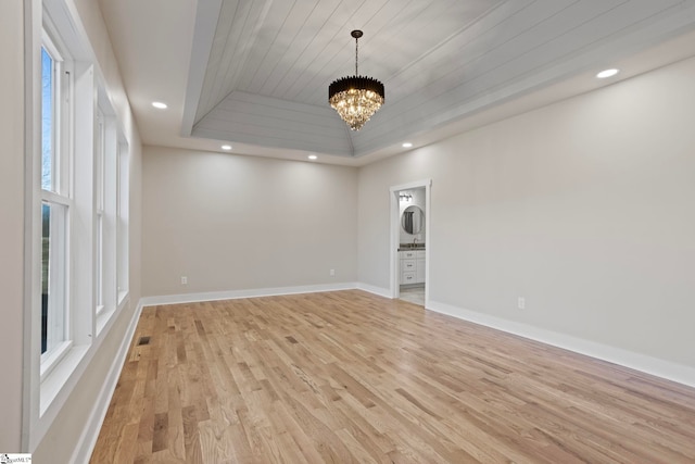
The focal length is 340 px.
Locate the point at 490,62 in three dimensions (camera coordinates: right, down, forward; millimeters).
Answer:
(1484, -1761, 3533)

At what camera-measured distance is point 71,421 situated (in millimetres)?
1573

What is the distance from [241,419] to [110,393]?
1.04 meters

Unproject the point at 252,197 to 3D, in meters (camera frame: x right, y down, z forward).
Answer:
(-1.75, -0.64, 6.25)

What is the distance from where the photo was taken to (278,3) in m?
3.05

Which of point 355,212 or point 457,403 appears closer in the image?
point 457,403

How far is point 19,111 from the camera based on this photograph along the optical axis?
1015mm

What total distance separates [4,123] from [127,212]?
3.03 m

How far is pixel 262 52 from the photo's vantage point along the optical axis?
12.9 feet

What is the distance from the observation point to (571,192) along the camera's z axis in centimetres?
353

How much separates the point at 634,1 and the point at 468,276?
3.22 metres

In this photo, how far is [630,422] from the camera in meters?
2.17

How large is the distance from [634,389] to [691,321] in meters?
0.75

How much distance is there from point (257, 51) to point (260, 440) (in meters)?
3.84

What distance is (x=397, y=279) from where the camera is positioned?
6.28 m

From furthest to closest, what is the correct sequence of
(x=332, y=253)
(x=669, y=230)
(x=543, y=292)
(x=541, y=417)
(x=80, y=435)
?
1. (x=332, y=253)
2. (x=543, y=292)
3. (x=669, y=230)
4. (x=541, y=417)
5. (x=80, y=435)

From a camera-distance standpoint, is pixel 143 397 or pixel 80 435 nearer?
pixel 80 435

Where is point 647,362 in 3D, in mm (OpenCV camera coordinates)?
(2609, 1132, 2953)

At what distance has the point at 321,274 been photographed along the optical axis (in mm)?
6898

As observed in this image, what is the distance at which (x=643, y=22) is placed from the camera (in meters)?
2.50

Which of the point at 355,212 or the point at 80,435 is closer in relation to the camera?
the point at 80,435

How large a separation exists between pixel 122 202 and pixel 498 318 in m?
4.51

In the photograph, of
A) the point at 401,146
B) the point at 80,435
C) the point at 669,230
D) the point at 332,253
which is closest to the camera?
the point at 80,435
